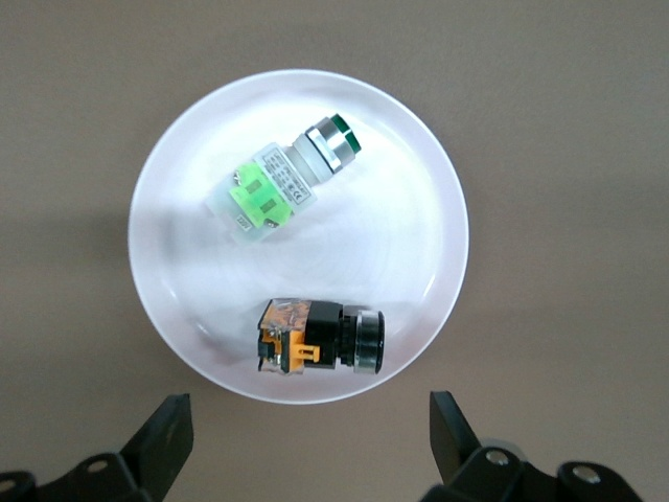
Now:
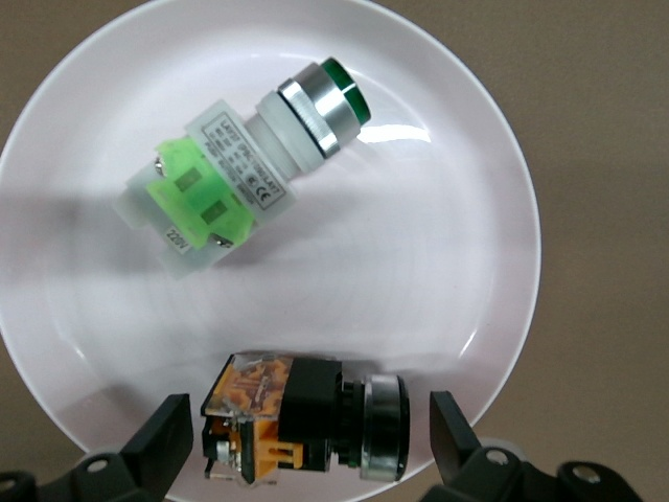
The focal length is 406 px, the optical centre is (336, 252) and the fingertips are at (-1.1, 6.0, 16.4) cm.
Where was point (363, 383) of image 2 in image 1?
[356, 315]
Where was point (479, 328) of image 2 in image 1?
[432, 284]
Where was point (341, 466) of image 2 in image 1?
[342, 365]
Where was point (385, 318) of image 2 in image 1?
[371, 277]
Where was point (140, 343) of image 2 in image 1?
[211, 292]
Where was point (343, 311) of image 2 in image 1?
[344, 272]
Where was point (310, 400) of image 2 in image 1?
[324, 321]
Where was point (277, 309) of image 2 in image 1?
[301, 270]
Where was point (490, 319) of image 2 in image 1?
[439, 278]
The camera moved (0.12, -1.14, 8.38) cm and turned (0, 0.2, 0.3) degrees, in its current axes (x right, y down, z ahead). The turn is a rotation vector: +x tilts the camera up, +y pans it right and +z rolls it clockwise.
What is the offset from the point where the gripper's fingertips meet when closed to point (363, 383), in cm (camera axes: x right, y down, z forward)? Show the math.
Match in image 1: (356, 315)
Lens distortion: small
Corrected for the turn = (356, 315) rotated by (0, -0.2, -0.3) degrees = (355, 315)
Shift in y = 315 - 383 = -68 px
Pixels from centre = 315 - 252 = 63 px
Depth = (focal length * move down - pixels from centre * move ahead) / shift = (406 * (-1.14) - 63 * 8.38) / (-68) = (-462.84 - 527.94) / (-68) = -990.78 / (-68) = 14.6 cm
Right of the camera = (x - centre x) * depth / focal length = (363 - 336) * 14.6 / 406 = 1.0 cm
Down from the camera = (y - centre y) * depth / focal length = (383 - 252) * 14.6 / 406 = 4.7 cm
Offset = (right, down, depth) - fingertips = (1.0, 4.7, 14.6) - (-1.1, 6.0, 16.4) = (2.1, -1.3, -1.8) cm
Is that point where the fingertips would close? maybe
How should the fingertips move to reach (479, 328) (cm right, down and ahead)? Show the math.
Match in image 1: (432, 284)
Lens distortion: small
Corrected for the turn = (432, 284) rotated by (0, -0.2, -0.3) degrees = (431, 283)
Shift in x = 431 - 479 = -48 px
Pixels from centre = 431 - 336 = 95 px
Depth = (focal length * move right - pixels from centre * move ahead) / shift = (406 * 0.12 - 95 * 8.38) / (-48) = (48.72 - 796.1) / (-48) = -747.38 / (-48) = 15.6 cm
Right of the camera = (x - centre x) * depth / focal length = (479 - 336) * 15.6 / 406 = 5.5 cm
Down from the camera = (y - centre y) * depth / focal length = (328 - 252) * 15.6 / 406 = 2.9 cm
Offset = (right, down, depth) - fingertips = (5.5, 2.9, 15.6) - (-1.1, 6.0, 16.4) = (6.6, -3.1, -0.8) cm
Is that point where the fingertips would close? no
